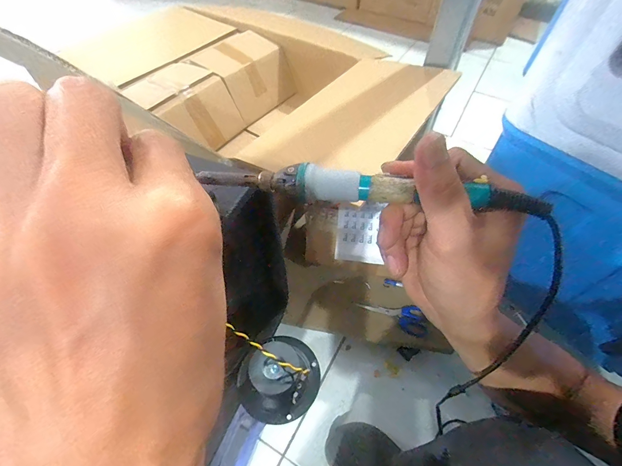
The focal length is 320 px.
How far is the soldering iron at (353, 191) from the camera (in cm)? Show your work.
Edges: (197, 179), (541, 200)
Real size parallel to the image plane ≈ 20.2 cm
Size in pixels = √((541 - 197)² + (200 - 179)²) = 345 px
Depth = focal length · real size / size in pixels = 320 · 20.2 / 345 = 18.7 cm
